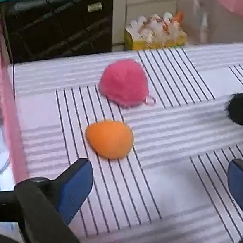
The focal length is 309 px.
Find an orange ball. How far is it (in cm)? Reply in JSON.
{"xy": [109, 138], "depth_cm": 29.8}
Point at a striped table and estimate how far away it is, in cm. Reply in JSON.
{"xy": [236, 134], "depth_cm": 36.1}
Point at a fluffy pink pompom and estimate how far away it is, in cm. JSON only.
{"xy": [123, 82], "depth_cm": 35.4}
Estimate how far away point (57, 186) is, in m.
0.111
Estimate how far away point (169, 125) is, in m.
0.359
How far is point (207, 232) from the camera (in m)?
0.265
